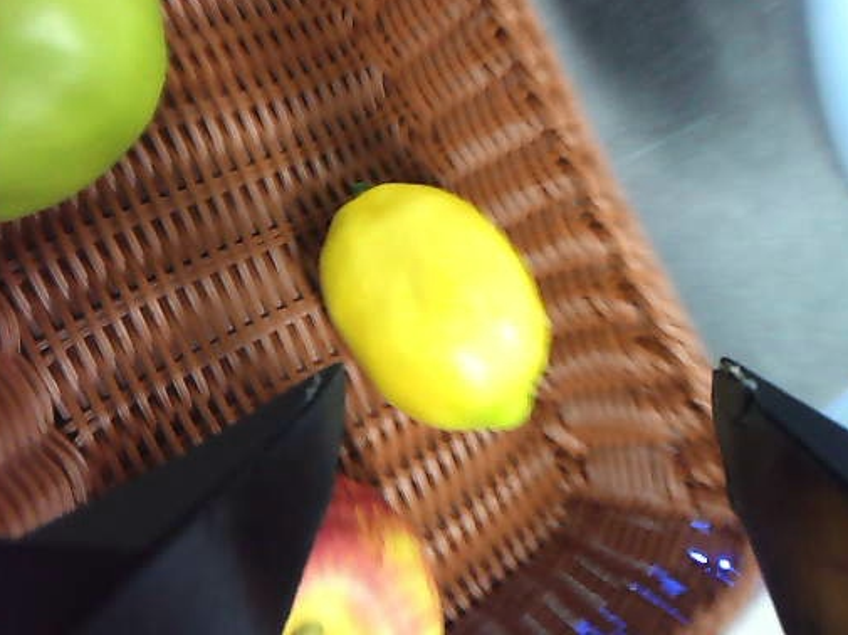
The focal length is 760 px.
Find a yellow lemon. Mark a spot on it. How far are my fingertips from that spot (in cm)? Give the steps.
Where the fingertips would meet: at (531, 387), depth ~ 13.3 cm
Yellow lemon: at (437, 304), depth ~ 20.3 cm
Forward = object depth - fingertip depth = 20.3 - 13.3 = 7.0 cm
Right of the fingertips ~ -2.5 cm
Down from the fingertips ~ -0.8 cm
Straight-line distance = sqrt(forward**2 + right**2 + down**2) = sqrt(7.0**2 + (-2.5)**2 + (-0.8)**2) = 7.5 cm
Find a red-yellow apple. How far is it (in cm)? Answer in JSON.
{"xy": [370, 568], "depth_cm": 17.5}
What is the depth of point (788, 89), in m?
0.369
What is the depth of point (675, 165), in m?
0.332
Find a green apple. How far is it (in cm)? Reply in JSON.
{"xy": [57, 37], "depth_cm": 16.5}
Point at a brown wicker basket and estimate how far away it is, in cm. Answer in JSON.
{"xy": [252, 81], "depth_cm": 24.4}
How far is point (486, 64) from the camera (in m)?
0.243
